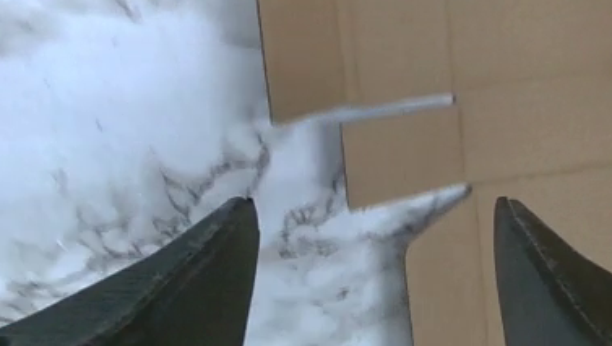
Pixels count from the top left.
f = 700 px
What's the depth of the surface at (88, 311) in this frame?
a: 16.4 centimeters b: 9.3 centimeters

b

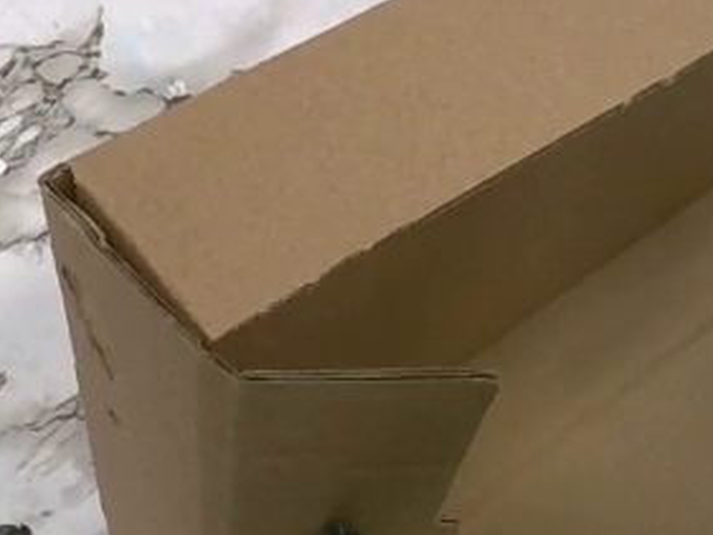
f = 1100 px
What's the depth of the surface at (173, 3) in this frame?
a: 30.7 centimeters b: 18.7 centimeters

a

